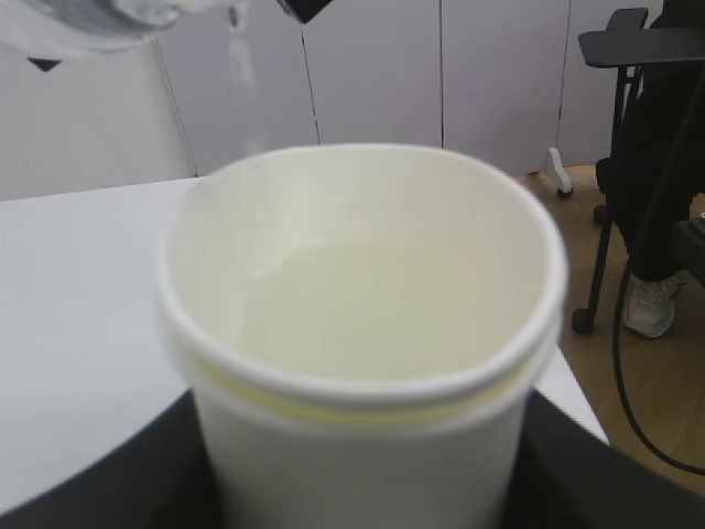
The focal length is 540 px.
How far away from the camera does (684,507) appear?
0.06m

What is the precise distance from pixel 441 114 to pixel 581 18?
0.51 meters

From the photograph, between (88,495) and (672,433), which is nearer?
(88,495)

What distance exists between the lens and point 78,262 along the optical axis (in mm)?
452

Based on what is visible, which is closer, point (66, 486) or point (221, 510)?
point (66, 486)

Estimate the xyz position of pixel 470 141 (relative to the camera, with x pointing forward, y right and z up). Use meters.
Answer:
(1.832, 0.400, 0.354)

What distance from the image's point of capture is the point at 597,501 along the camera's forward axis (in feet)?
0.21

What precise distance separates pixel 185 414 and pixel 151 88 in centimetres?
138.5

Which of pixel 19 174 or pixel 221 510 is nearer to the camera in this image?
pixel 221 510

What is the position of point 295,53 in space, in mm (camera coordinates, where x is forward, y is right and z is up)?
(1572, -163, 558)

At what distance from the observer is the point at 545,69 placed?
174.9 centimetres

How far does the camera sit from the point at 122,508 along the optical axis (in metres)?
0.06

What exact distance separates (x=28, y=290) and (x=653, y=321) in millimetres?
1348

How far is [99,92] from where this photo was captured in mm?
1055

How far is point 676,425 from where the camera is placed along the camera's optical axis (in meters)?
1.13

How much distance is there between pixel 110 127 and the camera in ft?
3.58
